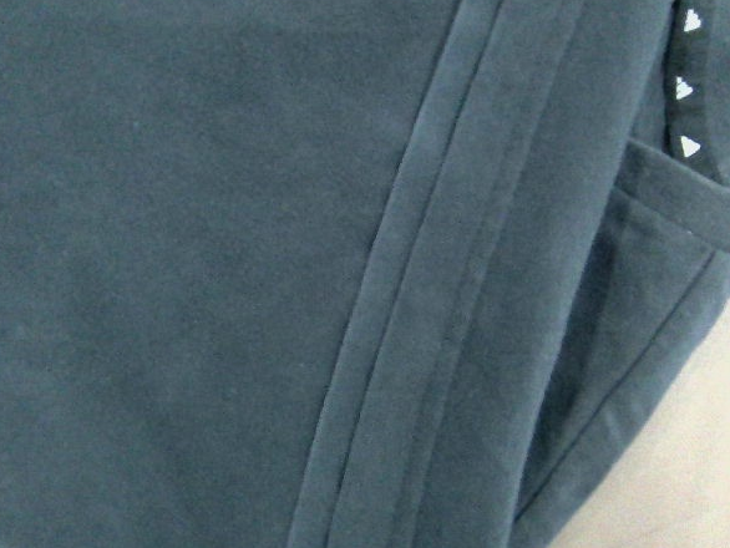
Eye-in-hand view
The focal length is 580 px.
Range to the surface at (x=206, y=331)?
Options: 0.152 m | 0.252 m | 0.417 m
0.152 m
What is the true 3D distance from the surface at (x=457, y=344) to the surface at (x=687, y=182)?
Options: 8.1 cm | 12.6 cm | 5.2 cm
8.1 cm
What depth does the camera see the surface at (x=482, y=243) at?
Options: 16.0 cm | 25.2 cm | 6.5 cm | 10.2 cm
16.0 cm
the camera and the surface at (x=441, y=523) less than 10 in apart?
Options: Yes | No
Yes
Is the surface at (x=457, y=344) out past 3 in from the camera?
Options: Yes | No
Yes
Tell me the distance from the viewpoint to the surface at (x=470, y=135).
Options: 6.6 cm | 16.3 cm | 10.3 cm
16.3 cm
